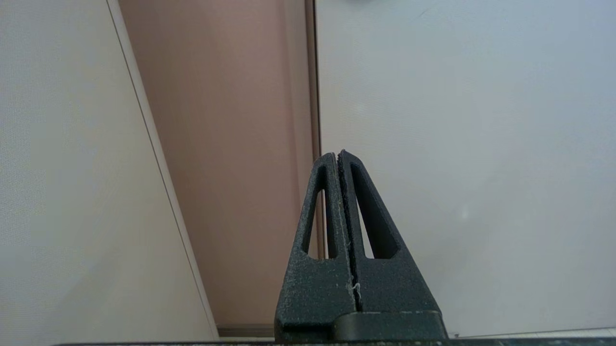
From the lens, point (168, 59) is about 0.532 m away.
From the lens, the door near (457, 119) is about 0.529 m away.
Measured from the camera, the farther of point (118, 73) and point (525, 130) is point (525, 130).
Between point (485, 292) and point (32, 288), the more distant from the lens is point (485, 292).
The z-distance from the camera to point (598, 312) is 0.742 m.
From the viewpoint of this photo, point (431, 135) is 0.543 m away.
